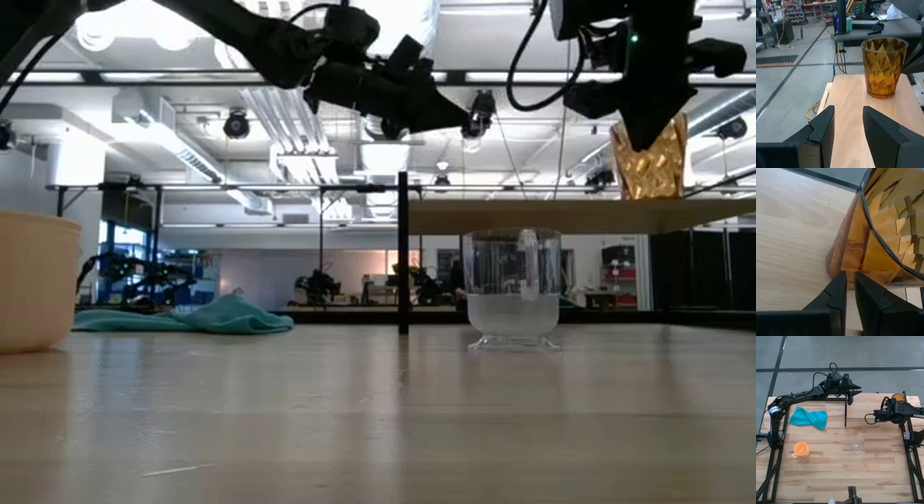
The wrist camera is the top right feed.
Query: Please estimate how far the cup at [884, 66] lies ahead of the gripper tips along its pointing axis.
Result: 18.4 cm.
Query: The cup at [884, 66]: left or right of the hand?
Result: Right.
